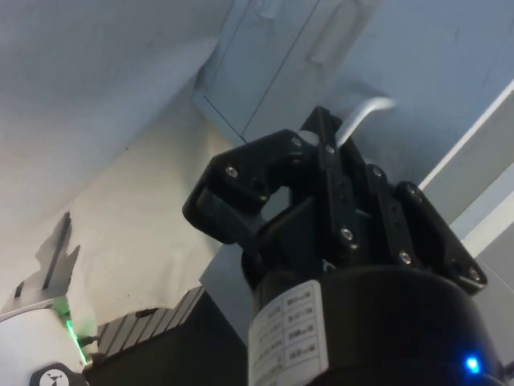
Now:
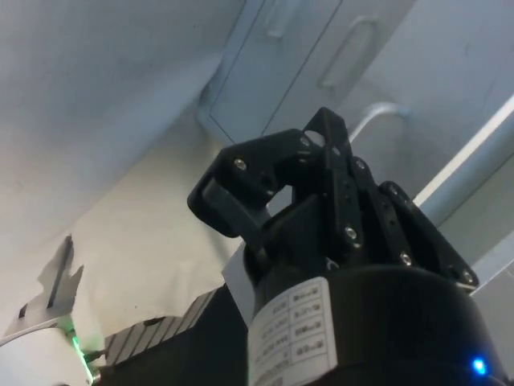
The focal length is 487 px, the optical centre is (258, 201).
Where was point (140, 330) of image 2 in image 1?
[131, 321]
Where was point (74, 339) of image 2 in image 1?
[68, 322]
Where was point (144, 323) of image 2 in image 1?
[136, 315]
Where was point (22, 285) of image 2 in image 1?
[20, 260]
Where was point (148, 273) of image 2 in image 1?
[142, 260]
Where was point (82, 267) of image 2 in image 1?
[78, 247]
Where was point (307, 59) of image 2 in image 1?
[298, 38]
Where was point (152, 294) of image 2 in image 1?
[145, 283]
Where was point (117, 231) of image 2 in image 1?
[113, 212]
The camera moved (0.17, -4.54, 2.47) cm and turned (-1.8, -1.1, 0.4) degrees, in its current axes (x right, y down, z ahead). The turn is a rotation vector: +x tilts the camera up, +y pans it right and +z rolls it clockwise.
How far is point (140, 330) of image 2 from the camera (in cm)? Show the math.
Same point in image 1: (131, 321)
Lens distortion: small
With the camera's turn undone = (131, 321) rotated by (1.8, 1.1, -0.4) degrees = (143, 305)
Shift in y = 305 - 330 = -25 px
Pixels from centre = 305 - 201 = 104 px
Depth = (focal length * move down - pixels from centre * move ahead) / shift = (487 * (-4.54) - 104 * 2.47) / (-25) = (-2210.98 - 256.88) / (-25) = -2467.86 / (-25) = 98.7 cm
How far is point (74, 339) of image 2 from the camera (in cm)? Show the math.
Same point in image 1: (68, 322)
Lens distortion: small
With the camera's turn undone = (68, 322) rotated by (1.8, 1.1, -0.4) degrees = (81, 306)
Shift in y = 306 - 339 = -33 px
Pixels from centre = 306 - 201 = 105 px
Depth = (focal length * move down - pixels from centre * move ahead) / shift = (487 * (-4.54) - 105 * 2.47) / (-33) = (-2210.98 - 259.35) / (-33) = -2470.33 / (-33) = 74.9 cm
